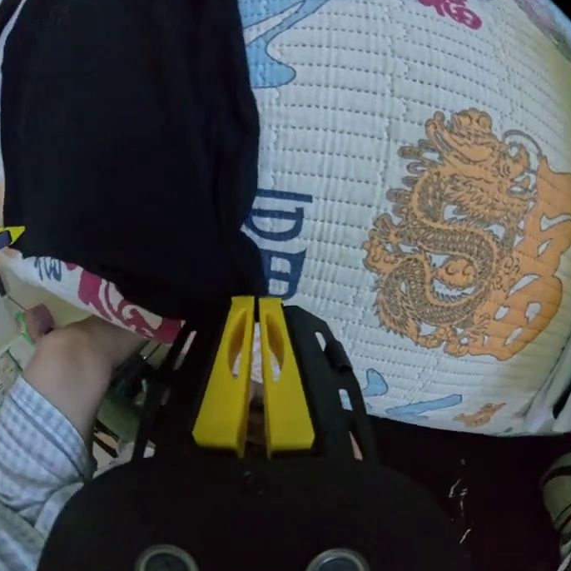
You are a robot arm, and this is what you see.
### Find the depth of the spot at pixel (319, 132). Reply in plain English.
Its depth is about 130 millimeters.

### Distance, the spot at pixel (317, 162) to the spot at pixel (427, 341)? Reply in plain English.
About 158 millimeters, straight-line.

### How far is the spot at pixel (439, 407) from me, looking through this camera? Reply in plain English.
Roughly 203 millimeters.

